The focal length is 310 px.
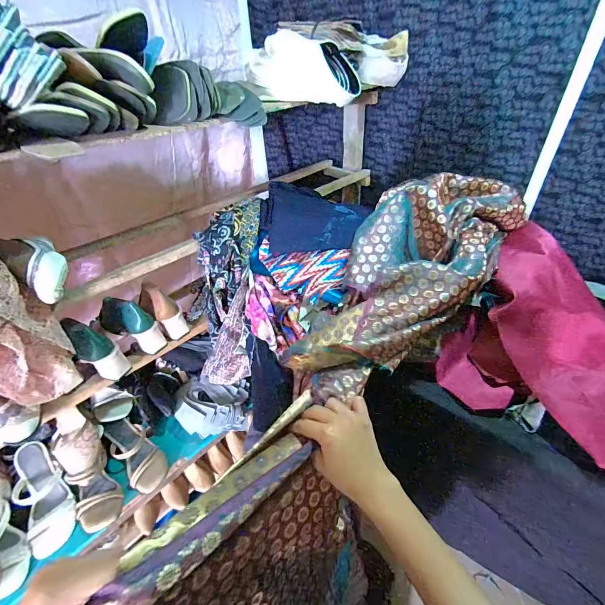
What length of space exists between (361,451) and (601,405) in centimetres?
40.7

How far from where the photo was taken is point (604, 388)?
485 mm

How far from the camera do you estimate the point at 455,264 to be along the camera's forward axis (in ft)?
1.850

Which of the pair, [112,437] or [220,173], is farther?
[220,173]

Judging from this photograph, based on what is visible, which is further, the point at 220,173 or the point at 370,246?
the point at 220,173

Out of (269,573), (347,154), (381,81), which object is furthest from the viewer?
(347,154)

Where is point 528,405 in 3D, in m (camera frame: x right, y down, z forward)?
(0.375, 0.171, 0.514)

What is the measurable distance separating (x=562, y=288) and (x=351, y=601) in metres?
0.940

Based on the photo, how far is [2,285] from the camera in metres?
0.473

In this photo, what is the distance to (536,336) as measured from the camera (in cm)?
52.8

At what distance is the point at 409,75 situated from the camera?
0.889 metres

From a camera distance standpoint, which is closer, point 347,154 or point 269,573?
point 269,573

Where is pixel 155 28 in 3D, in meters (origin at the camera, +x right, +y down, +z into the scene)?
(-0.419, -0.779, 0.883)

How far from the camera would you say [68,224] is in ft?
2.806

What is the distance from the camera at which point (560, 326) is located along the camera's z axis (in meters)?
0.528

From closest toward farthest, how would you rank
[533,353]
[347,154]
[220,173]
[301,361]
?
[301,361], [533,353], [347,154], [220,173]

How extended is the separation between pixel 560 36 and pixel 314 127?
738mm

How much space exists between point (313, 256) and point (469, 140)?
0.591 m

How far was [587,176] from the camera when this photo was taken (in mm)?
764

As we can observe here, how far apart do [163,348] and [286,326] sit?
318 millimetres

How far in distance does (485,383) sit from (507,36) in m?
0.772

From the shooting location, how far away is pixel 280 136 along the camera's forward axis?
4.029 ft

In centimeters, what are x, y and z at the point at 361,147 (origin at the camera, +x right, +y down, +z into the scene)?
(19.9, -52.3, 104.9)
